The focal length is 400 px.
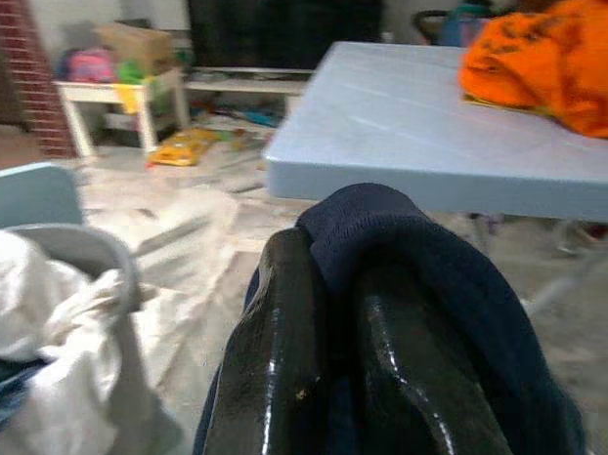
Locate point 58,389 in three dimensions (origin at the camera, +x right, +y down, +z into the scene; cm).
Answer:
(-21.4, 14.1, 33.9)

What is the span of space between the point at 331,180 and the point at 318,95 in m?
0.236

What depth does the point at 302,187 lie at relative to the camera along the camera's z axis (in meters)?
0.416

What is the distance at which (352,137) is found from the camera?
45.2 centimetres

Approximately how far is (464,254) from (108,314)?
418mm

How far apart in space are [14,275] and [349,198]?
468 millimetres

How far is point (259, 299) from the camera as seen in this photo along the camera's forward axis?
0.221 ft

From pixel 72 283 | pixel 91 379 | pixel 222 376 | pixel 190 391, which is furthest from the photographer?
pixel 190 391

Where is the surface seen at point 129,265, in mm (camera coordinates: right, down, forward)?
(-216, 46, 482)

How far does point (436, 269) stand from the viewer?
6.9 cm

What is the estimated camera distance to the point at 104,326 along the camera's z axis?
38.9 cm

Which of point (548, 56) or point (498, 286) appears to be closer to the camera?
point (498, 286)

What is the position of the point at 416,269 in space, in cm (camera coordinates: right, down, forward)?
(2.0, 0.8, 7.0)

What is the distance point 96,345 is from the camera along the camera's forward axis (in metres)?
0.371

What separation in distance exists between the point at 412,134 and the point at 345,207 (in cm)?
41.1

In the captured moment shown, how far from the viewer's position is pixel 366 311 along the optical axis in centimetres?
6.2

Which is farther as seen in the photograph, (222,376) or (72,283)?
(72,283)

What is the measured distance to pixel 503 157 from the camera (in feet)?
1.344

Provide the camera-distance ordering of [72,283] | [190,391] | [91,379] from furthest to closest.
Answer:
[190,391], [72,283], [91,379]

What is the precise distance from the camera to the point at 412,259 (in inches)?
2.73

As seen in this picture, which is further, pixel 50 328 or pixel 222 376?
pixel 50 328

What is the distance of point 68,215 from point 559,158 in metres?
0.687

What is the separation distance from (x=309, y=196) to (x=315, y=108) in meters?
0.170
